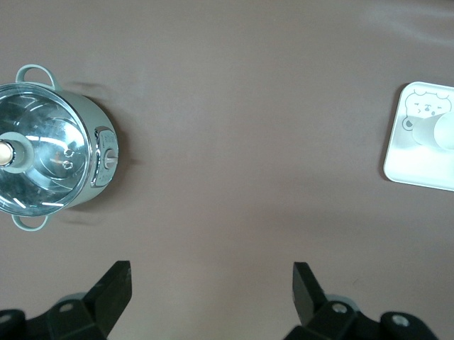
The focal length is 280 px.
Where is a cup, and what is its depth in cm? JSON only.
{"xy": [434, 131], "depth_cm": 52.1}
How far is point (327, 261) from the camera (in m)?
0.65
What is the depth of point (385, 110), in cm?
60.4
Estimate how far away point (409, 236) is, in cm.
63.9
